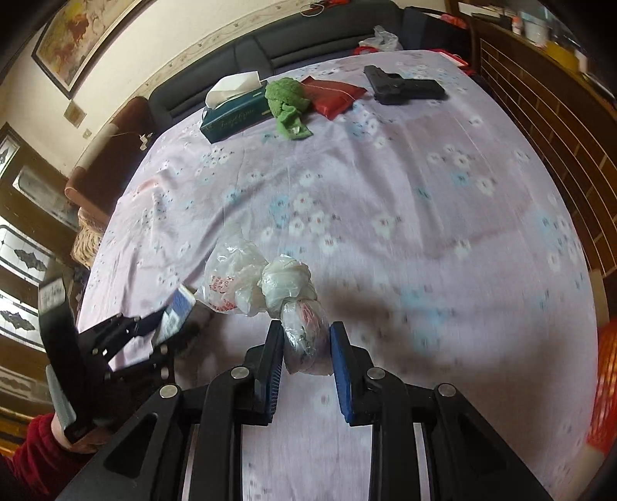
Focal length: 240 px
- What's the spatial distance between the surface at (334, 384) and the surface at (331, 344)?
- approx. 83 millimeters
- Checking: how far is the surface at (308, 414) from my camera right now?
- approx. 166 millimeters
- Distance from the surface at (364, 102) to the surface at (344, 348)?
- approx. 354 millimeters
